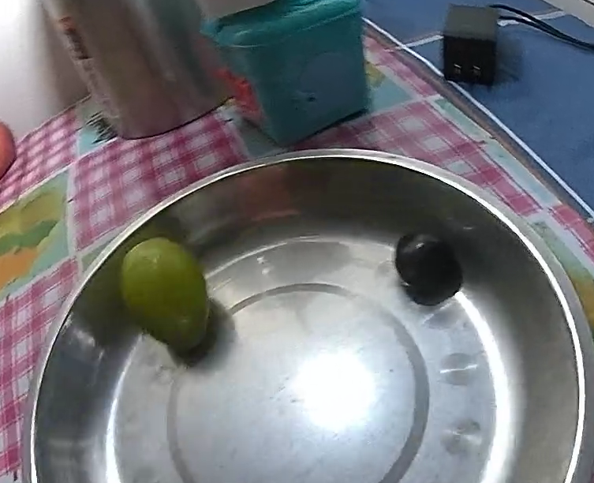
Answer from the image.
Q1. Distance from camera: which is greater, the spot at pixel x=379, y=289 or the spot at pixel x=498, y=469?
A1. The spot at pixel x=379, y=289.

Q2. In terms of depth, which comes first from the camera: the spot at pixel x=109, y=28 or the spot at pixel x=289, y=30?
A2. The spot at pixel x=289, y=30.

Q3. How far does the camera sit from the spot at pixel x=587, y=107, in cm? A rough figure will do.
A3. About 28 cm.

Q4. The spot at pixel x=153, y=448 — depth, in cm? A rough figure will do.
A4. About 19 cm.

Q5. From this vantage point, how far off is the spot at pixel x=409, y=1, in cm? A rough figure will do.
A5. About 44 cm.

